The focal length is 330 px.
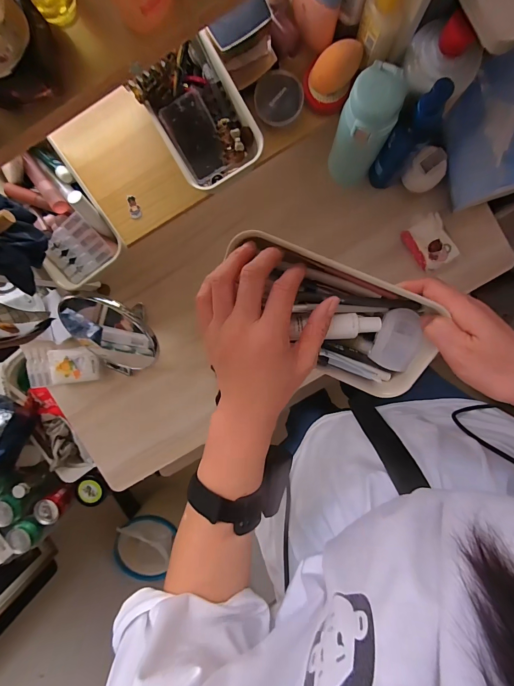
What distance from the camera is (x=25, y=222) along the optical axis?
0.37 metres

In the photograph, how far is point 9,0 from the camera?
0.526ft

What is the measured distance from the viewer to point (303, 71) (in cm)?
39.7

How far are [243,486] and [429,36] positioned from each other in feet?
1.59

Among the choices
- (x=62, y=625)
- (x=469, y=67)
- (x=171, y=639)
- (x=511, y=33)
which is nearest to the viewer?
(x=171, y=639)

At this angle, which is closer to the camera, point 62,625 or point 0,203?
point 0,203

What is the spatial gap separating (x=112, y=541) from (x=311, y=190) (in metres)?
1.19

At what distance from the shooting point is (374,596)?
0.19 meters

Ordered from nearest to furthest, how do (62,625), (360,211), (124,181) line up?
1. (124,181)
2. (360,211)
3. (62,625)

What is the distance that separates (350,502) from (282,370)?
0.18 m

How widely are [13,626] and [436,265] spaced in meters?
1.16

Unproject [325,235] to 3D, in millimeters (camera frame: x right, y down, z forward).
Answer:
(114, -180, 545)

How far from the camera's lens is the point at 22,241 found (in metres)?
0.35

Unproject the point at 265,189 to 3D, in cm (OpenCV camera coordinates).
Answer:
(1.4, -24.4, 51.8)

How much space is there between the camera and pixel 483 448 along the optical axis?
0.35 metres

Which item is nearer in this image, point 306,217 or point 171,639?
point 171,639

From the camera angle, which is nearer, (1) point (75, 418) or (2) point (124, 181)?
(2) point (124, 181)

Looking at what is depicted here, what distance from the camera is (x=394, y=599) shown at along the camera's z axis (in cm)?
18.1

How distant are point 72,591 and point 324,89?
128.0 cm

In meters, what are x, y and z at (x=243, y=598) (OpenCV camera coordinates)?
(-0.012, 0.225, 0.286)

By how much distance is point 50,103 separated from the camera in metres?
0.20

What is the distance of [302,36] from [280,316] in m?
0.38

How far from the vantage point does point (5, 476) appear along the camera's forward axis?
68.5cm
